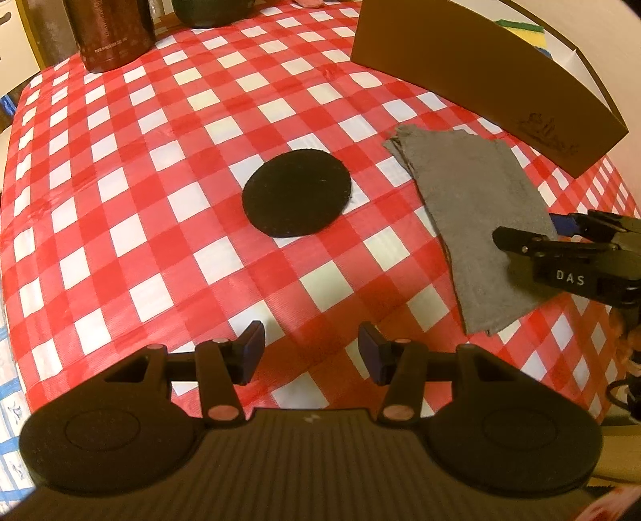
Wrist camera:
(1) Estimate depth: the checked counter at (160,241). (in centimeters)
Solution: 19.6 cm
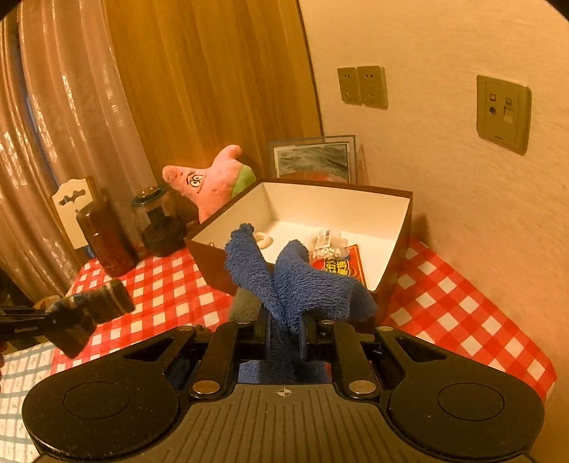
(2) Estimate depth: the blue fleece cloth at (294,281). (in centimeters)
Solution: 12.5 cm
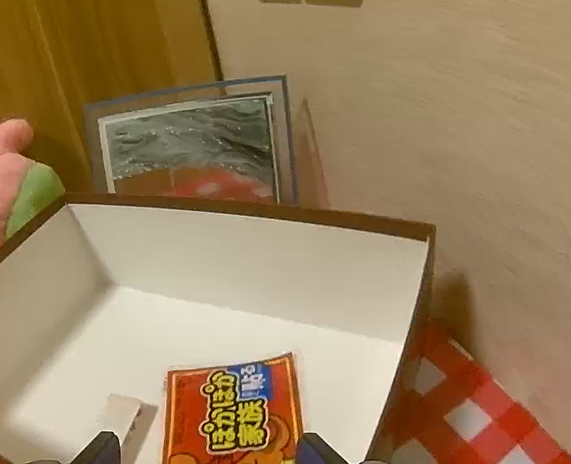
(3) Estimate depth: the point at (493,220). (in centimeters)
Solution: 30.9 cm
